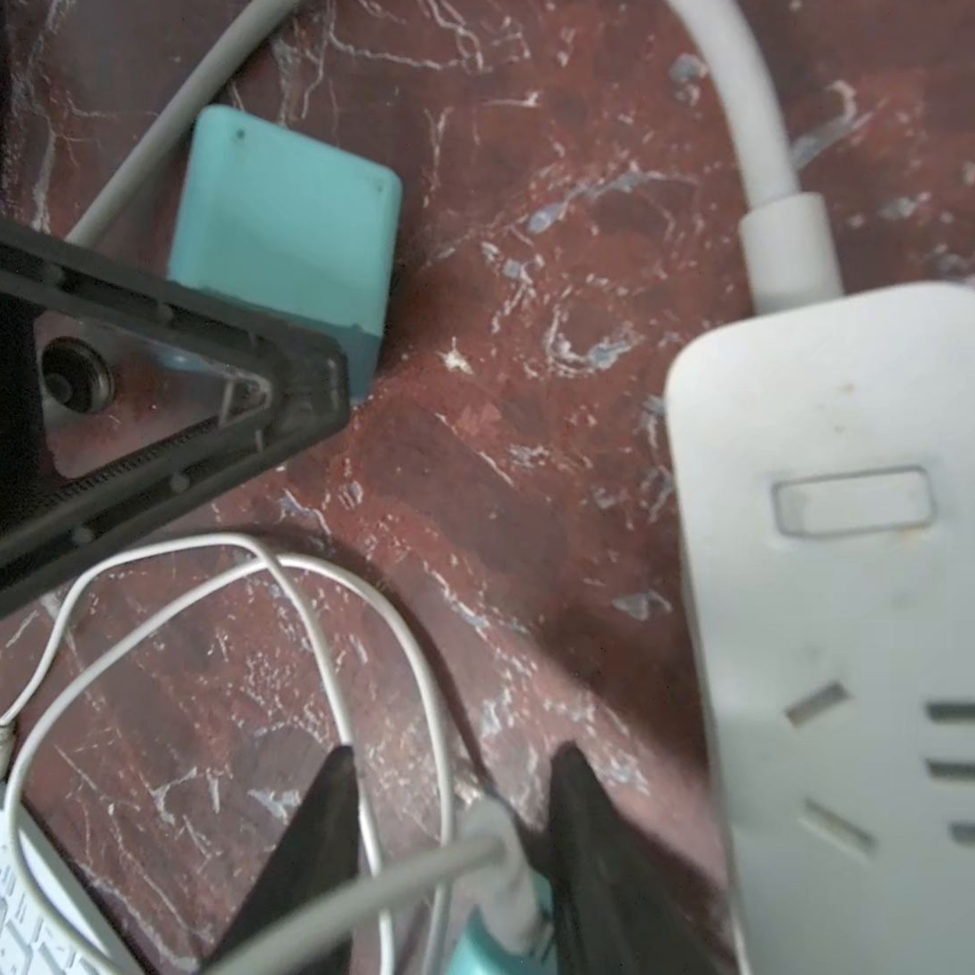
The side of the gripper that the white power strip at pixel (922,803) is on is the right.
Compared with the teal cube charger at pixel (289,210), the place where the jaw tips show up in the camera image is lower.
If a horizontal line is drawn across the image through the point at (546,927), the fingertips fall above it.
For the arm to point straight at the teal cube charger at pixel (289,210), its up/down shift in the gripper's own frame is 71mm up.
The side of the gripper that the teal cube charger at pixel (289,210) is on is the left.
